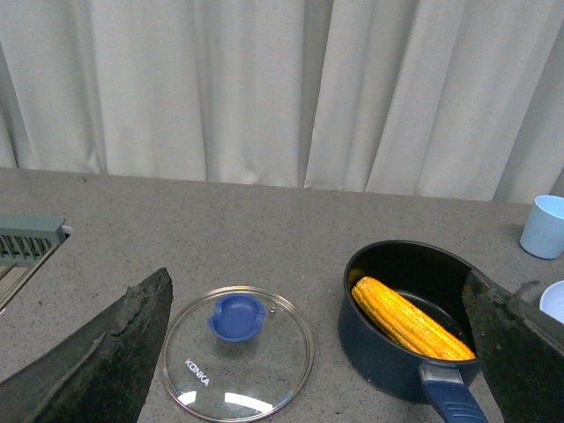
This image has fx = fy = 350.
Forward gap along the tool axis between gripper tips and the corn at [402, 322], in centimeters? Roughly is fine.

19cm from the fingertips.

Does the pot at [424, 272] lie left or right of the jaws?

My answer: right.

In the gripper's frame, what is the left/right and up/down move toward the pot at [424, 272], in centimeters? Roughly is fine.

It's 17cm right and 22cm down.

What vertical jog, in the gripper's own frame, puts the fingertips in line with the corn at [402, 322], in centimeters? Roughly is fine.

Move 22cm down.

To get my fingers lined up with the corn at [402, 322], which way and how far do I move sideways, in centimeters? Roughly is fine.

12cm right or so.

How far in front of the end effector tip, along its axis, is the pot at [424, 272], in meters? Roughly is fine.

Around 0.27m to go.

